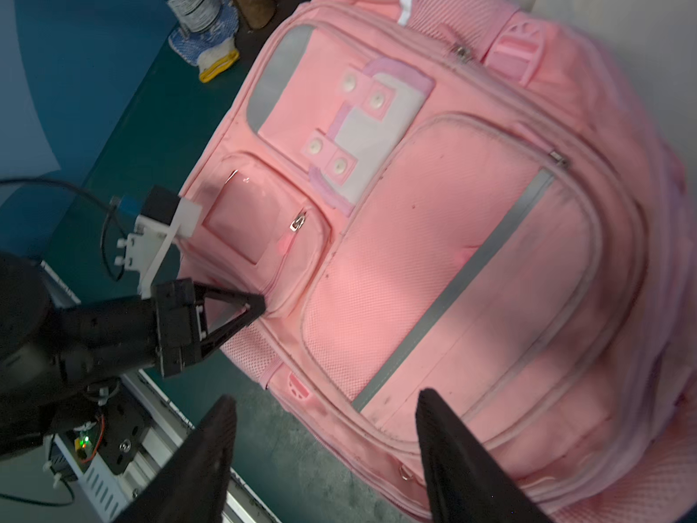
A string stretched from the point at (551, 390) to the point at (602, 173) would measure 5.1 in.
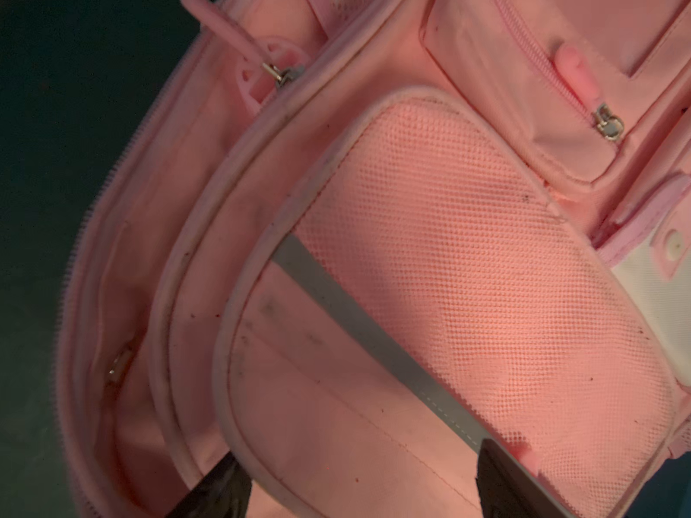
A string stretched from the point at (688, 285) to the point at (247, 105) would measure 9.0 in.
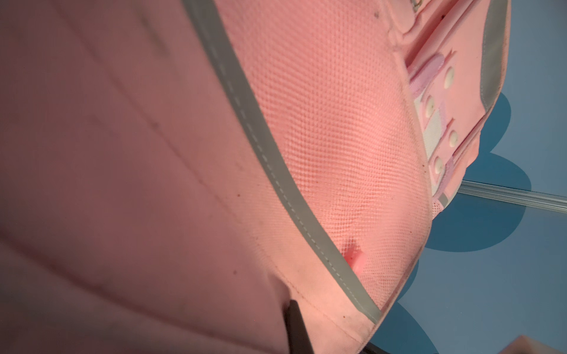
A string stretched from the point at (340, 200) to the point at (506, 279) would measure 31.1 in.
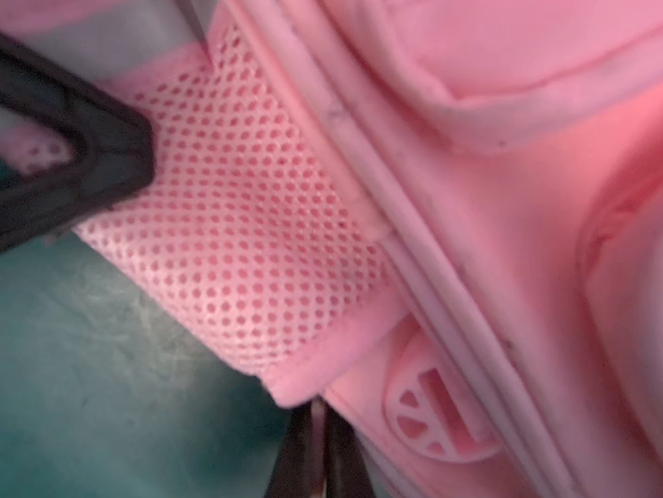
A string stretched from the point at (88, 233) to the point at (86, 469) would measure 3.0 in.
